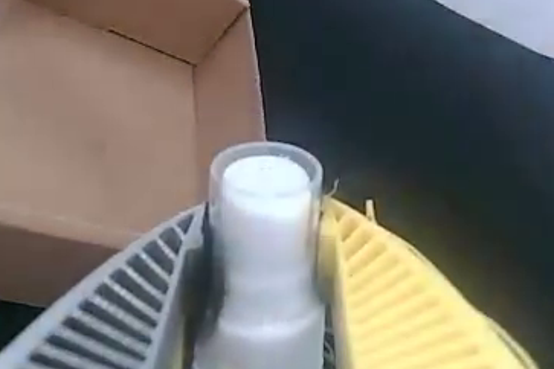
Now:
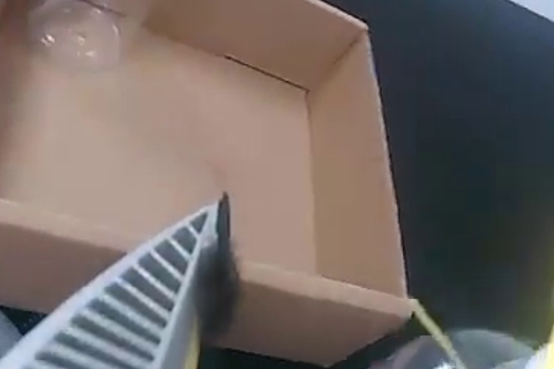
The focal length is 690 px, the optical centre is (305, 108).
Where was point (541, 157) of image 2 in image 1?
[418, 131]
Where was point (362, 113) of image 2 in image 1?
[242, 87]
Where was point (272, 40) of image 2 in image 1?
[155, 14]
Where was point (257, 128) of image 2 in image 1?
[139, 101]
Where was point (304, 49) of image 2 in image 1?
[188, 24]
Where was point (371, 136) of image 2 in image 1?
[249, 110]
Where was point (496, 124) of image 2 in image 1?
[378, 99]
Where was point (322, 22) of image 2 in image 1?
out of view
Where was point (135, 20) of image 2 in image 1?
out of view
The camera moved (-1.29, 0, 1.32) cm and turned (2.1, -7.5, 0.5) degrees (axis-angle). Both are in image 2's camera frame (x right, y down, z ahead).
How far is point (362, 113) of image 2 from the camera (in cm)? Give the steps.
Same point in image 1: (242, 87)
Lens distortion: small
With the camera's turn undone = (242, 87) rotated by (-2.1, 7.5, -0.5) degrees = (332, 113)
Parallax in x = 332 - 362 = -30 px
Pixels from centre = 332 - 305 = 27 px
Depth = (focal length × move right - pixels from centre × move ahead) / parallax = (690 × (-1.29) - 27 × 1.32) / (-30) = (-890.1 - 35.64) / (-30) = -925.74 / (-30) = 30.9 cm
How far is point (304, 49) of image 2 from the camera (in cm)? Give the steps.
Same point in image 1: (188, 24)
Lens distortion: small
With the camera's turn undone = (188, 24) rotated by (-2.1, 7.5, -0.5) degrees = (279, 51)
Parallax in x = 279 - 304 = -25 px
Pixels from centre = 279 - 305 = -26 px
Depth = (focal length × move right - pixels from centre × move ahead) / parallax = (690 × (-1.29) - (-26) × 1.32) / (-25) = (-890.1 - (-34.32)) / (-25) = -855.78 / (-25) = 34.2 cm
